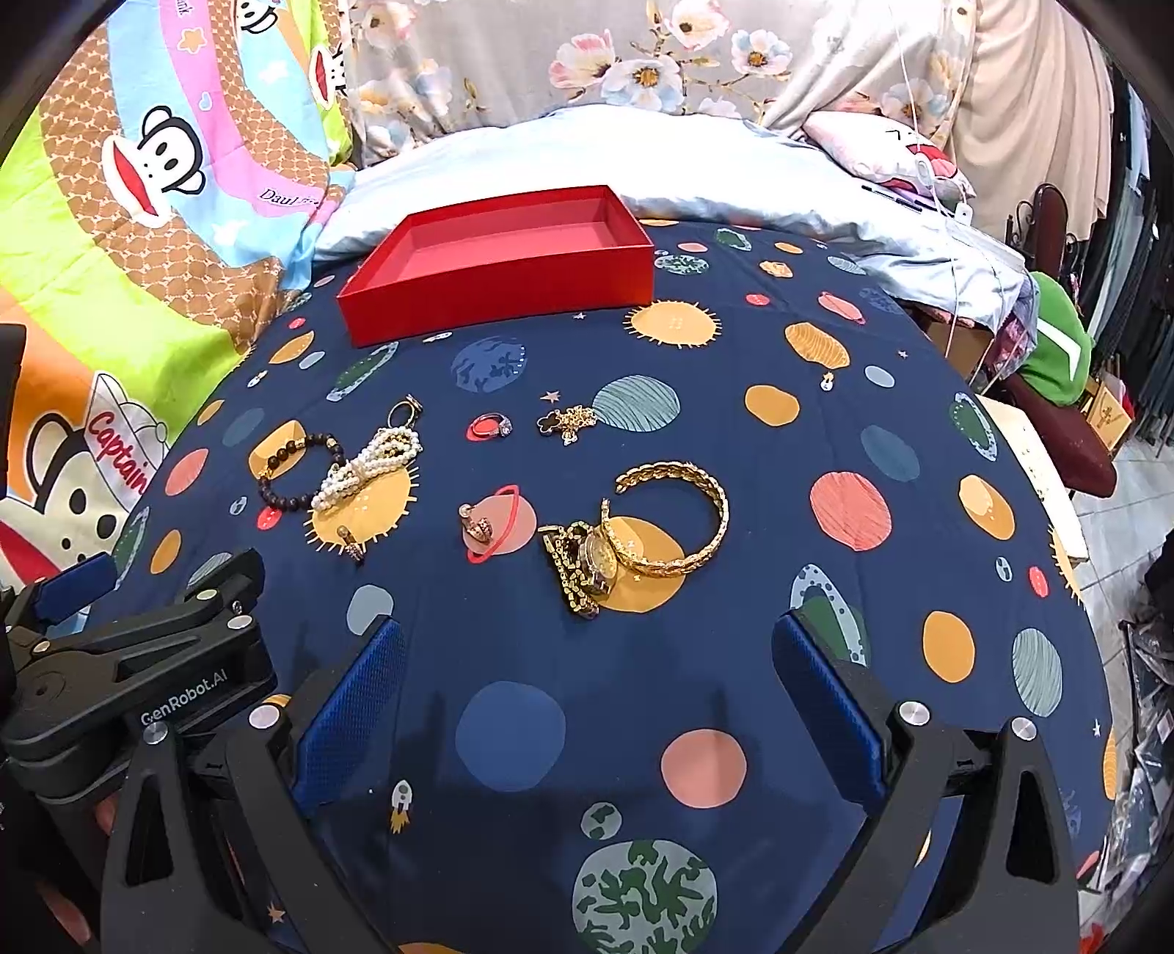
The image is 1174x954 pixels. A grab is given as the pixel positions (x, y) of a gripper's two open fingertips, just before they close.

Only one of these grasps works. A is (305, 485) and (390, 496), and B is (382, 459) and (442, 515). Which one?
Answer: A

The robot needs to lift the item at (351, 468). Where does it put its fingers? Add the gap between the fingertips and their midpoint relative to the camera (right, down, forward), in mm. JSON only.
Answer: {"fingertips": [[346, 459], [371, 500]], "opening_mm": 42, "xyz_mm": [-126, -8, 226]}

